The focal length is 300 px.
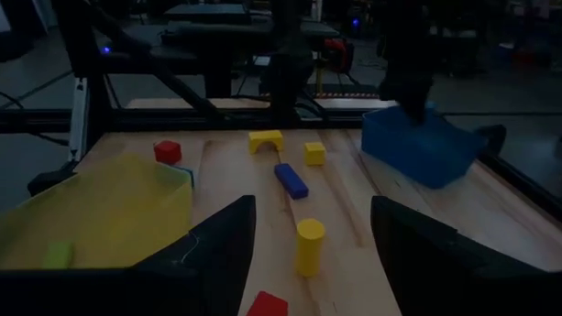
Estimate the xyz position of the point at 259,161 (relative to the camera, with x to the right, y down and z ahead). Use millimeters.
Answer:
(-37, 6, 524)

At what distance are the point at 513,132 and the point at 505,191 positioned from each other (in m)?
2.861

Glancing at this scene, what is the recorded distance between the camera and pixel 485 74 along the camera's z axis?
171.35 inches

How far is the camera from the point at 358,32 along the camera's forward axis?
17.154 ft

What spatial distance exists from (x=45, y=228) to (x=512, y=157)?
286.7 centimetres

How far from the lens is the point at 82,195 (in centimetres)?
36.1

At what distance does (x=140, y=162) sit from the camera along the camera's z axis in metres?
0.396

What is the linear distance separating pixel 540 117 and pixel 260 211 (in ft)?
12.539

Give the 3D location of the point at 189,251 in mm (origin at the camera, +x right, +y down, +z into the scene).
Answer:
(-20, 20, 65)

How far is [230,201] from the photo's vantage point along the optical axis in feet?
1.406

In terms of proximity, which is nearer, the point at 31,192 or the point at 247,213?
the point at 247,213

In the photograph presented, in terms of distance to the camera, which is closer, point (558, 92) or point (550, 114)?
point (550, 114)

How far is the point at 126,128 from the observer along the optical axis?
0.593 meters

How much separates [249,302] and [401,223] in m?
0.257

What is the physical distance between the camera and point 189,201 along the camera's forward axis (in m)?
0.366

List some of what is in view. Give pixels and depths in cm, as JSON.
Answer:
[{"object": "yellow cylinder", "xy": [310, 245], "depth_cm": 30.1}]

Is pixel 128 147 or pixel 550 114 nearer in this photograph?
pixel 128 147

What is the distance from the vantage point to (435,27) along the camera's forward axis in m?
0.382
